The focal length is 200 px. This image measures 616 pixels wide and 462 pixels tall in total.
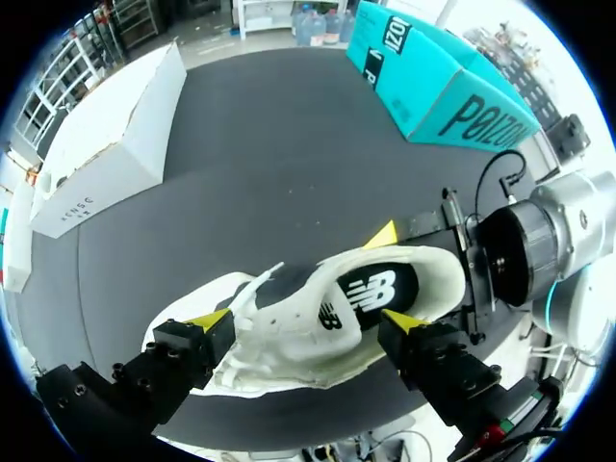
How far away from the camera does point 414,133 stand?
0.24m

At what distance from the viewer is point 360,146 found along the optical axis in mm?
251

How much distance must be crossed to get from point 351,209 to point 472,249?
5.47 inches

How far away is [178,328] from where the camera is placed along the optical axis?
6.6 cm

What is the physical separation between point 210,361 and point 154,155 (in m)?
0.26

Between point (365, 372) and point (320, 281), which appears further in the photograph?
point (365, 372)

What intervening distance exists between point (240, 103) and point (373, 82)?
23.5cm

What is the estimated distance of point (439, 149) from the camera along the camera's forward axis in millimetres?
271

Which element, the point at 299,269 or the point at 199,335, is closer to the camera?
the point at 199,335

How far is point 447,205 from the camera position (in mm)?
150

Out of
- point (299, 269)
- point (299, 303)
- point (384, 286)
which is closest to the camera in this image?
point (299, 303)

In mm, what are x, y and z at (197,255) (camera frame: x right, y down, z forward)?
(-124, 21, 201)

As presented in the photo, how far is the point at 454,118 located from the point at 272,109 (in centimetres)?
27.1

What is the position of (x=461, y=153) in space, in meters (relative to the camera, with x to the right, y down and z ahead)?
(0.286, -0.157, 0.279)

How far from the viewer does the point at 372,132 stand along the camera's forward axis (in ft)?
0.85

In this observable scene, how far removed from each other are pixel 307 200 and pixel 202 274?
0.471ft

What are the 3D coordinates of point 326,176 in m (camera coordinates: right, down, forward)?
(0.021, -0.072, 0.235)

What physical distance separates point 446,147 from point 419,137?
0.262 feet

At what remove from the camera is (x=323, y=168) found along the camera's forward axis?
237 millimetres

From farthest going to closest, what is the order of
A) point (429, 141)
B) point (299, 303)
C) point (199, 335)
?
point (429, 141) > point (299, 303) > point (199, 335)

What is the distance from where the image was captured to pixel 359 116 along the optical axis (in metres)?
0.27

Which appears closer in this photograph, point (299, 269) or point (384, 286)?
point (384, 286)

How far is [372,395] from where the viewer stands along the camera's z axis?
18.1 centimetres
